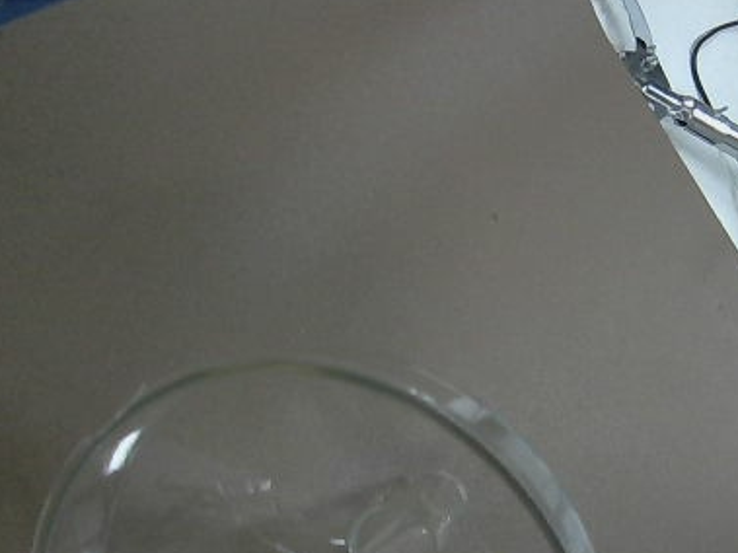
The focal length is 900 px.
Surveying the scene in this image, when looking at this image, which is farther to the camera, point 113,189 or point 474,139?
point 474,139

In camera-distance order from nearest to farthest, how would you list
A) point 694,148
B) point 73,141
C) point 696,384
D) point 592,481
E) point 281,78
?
1. point 73,141
2. point 281,78
3. point 592,481
4. point 696,384
5. point 694,148

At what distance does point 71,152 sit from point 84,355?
51mm

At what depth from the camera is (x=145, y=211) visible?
0.238 meters

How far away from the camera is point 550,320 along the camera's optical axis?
1.014 feet

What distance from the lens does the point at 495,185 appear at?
0.313m

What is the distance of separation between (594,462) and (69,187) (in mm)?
186

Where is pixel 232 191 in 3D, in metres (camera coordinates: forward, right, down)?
(0.254, -0.037, -0.023)

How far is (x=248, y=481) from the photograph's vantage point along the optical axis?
0.229 meters

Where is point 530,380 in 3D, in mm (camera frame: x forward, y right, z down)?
(296, 54, 35)

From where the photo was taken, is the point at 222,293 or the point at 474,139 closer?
the point at 222,293

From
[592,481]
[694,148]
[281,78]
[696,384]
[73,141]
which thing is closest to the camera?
[73,141]

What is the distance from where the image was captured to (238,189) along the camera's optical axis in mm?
255

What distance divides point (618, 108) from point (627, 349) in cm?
10.3

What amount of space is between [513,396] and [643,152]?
0.449 feet

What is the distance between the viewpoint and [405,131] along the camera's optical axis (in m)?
0.297

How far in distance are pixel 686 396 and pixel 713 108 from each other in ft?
1.036

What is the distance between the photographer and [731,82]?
0.620 meters

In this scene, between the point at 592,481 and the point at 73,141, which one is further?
the point at 592,481

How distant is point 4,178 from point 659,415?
0.232 m

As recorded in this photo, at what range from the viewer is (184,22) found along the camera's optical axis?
0.860 feet

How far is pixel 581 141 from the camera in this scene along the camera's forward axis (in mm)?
347

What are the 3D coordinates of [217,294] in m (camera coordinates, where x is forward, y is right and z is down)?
(0.242, -0.039, 0.005)
